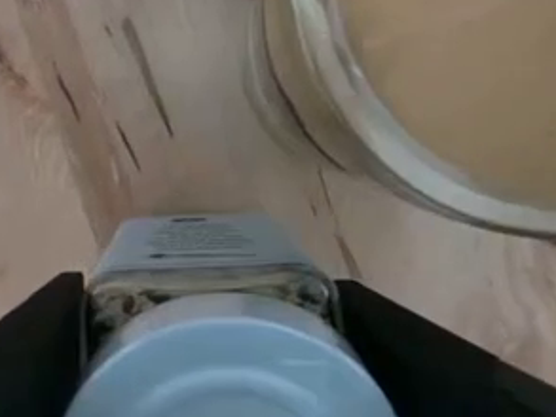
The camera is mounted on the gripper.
Estimate depth: the spot at [526, 154].
a. 0.050m b. 0.025m c. 0.071m d. 0.035m
Answer: c
How far into the scene is the white-lidded jar seen at [221, 410], counting from the camera?
a. 0.150m b. 0.638m c. 0.073m d. 0.309m
Answer: c
Depth to the spot at [240, 59], please.
a. 0.331m b. 0.174m c. 0.091m d. 0.048m
Answer: b
distance camera the tan-lidded jar seen at [530, 25]
a. 0.171m b. 0.110m c. 0.070m d. 0.267m
Answer: c
What's the range from the camera to the spot at [405, 74]?
a. 0.068m b. 0.147m
Answer: a
From the camera, how far is the spot at [35, 247]?
a. 0.174m b. 0.342m
Answer: a
What's the range from the camera to the spot at [507, 150]?
a. 0.033m b. 0.071m
Answer: b
What depth does the camera see the spot at [509, 118] at?
a. 0.071m b. 0.126m
Answer: a
